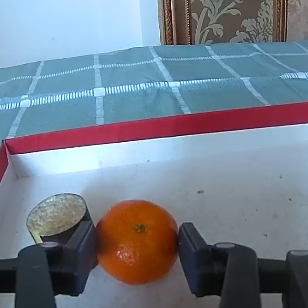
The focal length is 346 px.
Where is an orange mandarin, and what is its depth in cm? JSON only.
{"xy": [137, 243], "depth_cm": 14.4}
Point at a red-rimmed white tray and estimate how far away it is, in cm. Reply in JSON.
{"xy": [97, 132], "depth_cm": 25.9}
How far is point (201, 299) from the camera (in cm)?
16.1
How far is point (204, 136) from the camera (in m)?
0.26
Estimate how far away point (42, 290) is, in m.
0.08
